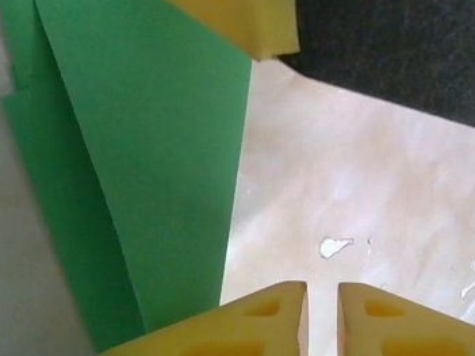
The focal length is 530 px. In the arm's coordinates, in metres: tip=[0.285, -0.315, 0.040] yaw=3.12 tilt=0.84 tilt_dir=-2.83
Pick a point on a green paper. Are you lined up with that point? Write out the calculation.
Green paper: at (43, 122)
Where the gripper would land if it went straight down: (237, 262)
Gap right in the picture ≈ -0.035 m
Gap up in the picture ≈ 0.035 m
Picture right, in the arm's axes = (cos(yaw), sin(yaw)) = (cos(3.12), sin(3.12)) = (-1.000, 0.022)
Picture up, in the arm's axes = (-sin(yaw), cos(yaw)) = (-0.022, -1.000)
Move = gap right · picture right + gap up · picture up = -0.035 · (-1.000, 0.022) + 0.035 · (-0.022, -1.000) = (0.034, -0.036) m
Target = tip + move = (0.285, -0.315) + (0.034, -0.036) = (0.319, -0.351) m
Distance to move = √(0.034² + (-0.036)²) = 0.050 m
Lined up (within 0.02 m)? 0.050 ≥ 0.02, so no
